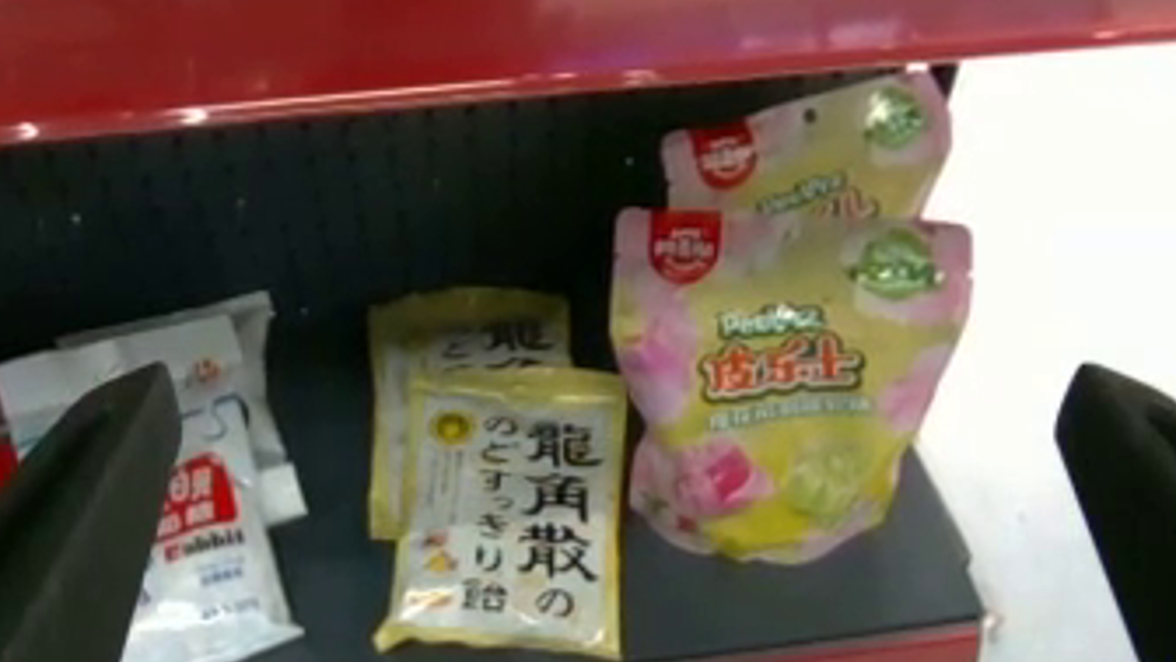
**Camera-to-white packet at column 243, row 309 range? A rough figure will do.**
about 75 centimetres

**How about the yellow packet at column 509, row 548, does it exceed 6.6 centimetres across? (Y/N)**
Y

**How far off is the yellow packet at column 509, row 548 from whoever took this picture? A rough figure will do.**
about 64 centimetres

